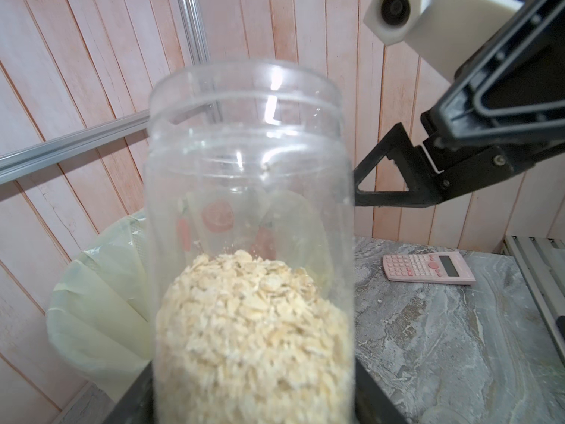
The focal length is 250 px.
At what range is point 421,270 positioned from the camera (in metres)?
0.56

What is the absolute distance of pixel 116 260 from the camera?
0.939ft

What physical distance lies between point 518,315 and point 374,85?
49.1 centimetres

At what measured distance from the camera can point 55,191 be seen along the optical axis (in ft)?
1.30

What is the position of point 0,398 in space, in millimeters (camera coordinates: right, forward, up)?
(-437, 337, -271)

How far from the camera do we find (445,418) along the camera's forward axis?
359 mm

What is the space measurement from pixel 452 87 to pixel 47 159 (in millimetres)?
499

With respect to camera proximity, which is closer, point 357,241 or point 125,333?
point 125,333

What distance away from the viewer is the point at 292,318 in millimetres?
62

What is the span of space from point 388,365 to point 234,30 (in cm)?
74.4

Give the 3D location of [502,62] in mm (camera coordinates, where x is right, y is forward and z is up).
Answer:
(75, 96, 48)

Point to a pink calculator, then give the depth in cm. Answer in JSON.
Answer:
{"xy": [427, 268], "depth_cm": 56.8}

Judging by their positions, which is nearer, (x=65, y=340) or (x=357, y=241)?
(x=65, y=340)

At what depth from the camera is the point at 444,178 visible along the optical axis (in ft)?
0.63

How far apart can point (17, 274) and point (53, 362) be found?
167 millimetres

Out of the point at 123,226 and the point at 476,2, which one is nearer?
the point at 476,2

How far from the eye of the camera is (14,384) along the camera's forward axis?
1.158 ft

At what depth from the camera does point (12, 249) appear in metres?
0.35
